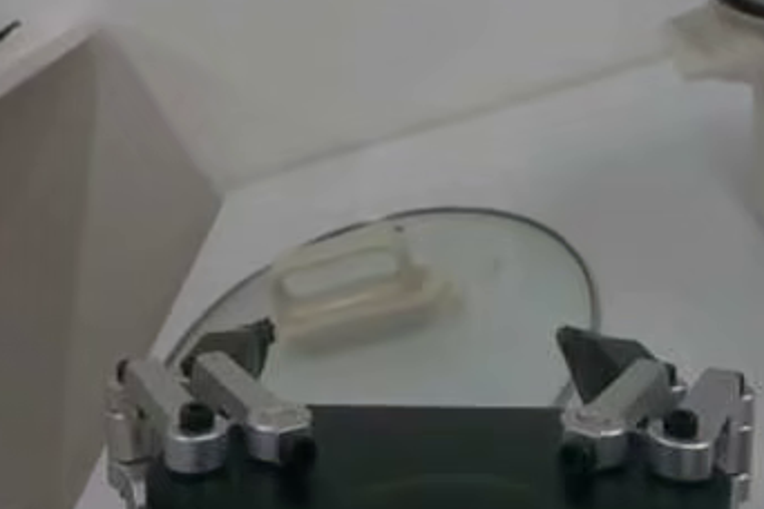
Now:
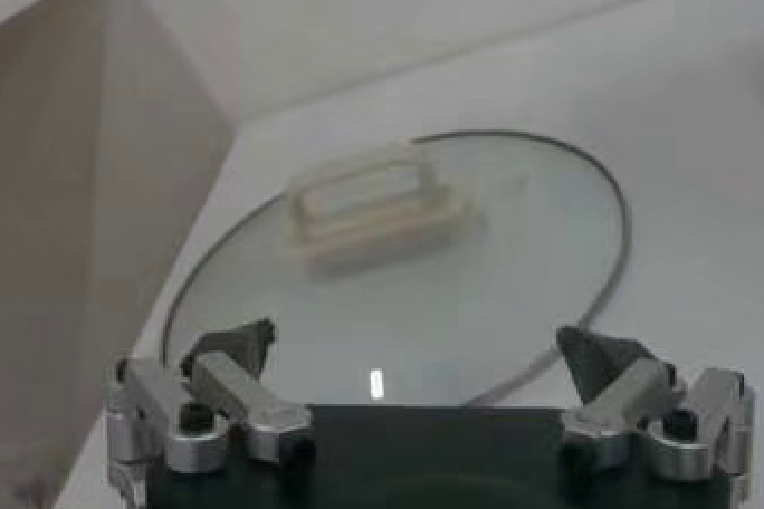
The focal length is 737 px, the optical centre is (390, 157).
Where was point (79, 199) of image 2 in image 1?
[64, 262]
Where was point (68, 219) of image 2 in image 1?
[52, 282]
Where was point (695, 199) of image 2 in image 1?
[662, 285]
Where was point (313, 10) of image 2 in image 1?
[298, 81]
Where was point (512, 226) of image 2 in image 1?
[487, 308]
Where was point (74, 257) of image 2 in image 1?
[58, 319]
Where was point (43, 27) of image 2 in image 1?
[33, 96]
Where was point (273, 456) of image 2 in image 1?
on the gripper
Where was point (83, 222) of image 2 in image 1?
[68, 284]
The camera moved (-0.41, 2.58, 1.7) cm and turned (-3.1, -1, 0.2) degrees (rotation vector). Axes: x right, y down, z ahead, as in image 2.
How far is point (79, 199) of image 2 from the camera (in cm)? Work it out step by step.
Match in image 1: (64, 262)
Lens distortion: small
With the camera's turn undone = (64, 262) rotated by (3.1, 1, -0.2) degrees = (82, 222)
Parallax in y = 222 - 199 = 23 px
Pixels from centre = 222 - 157 = 65 px
Depth = (focal length × move down - pixels from centre × move ahead) / parallax = (737 × 2.58 - 65 × 1.7) / 23 = (1901.46 - 110.5) / 23 = 1790.96 / 23 = 77.9 cm
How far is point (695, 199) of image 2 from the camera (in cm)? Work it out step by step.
Match in image 1: (662, 285)
Lens distortion: small
With the camera's turn undone = (662, 285) rotated by (3.1, 1, -0.2) degrees = (675, 244)
Parallax in y = 244 - 199 = 45 px
Pixels from centre = 244 - 157 = 87 px
Depth = (focal length × move down - pixels from centre × move ahead) / parallax = (737 × 2.58 - 87 × 1.7) / 45 = (1901.46 - 147.9) / 45 = 1753.56 / 45 = 39.0 cm
